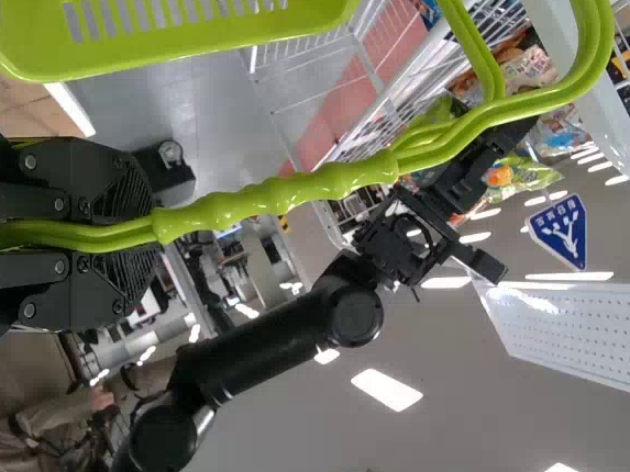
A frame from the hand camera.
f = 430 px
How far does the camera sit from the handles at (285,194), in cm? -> 16.2 centimetres.
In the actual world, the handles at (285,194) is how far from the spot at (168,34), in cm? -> Straight line: 22.9 centimetres.
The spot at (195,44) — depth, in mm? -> Close to 321 millimetres.
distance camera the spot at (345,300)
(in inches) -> 19.5 inches or so.
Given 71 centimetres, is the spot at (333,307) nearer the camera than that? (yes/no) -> yes
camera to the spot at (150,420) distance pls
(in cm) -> Depth: 45.7 centimetres.
